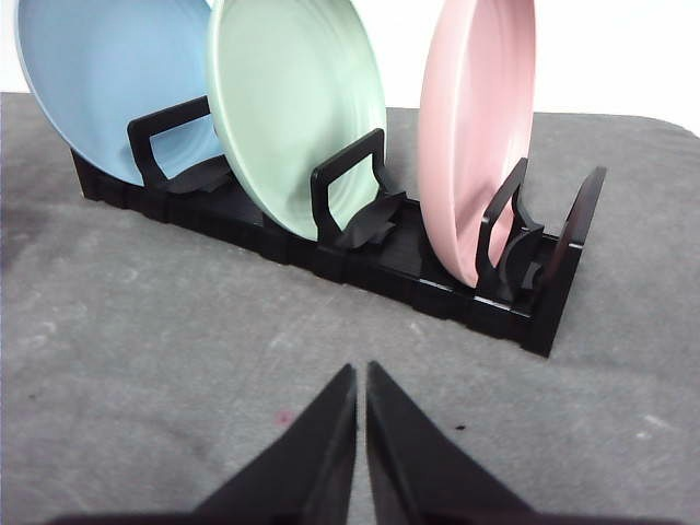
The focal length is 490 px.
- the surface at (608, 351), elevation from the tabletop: 0.0 cm
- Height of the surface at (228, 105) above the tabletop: 11.9 cm
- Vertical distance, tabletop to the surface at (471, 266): 4.4 cm
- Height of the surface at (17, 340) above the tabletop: 0.0 cm
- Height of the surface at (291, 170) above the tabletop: 5.7 cm
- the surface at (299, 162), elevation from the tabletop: 5.8 cm
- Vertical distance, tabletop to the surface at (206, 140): 3.5 cm
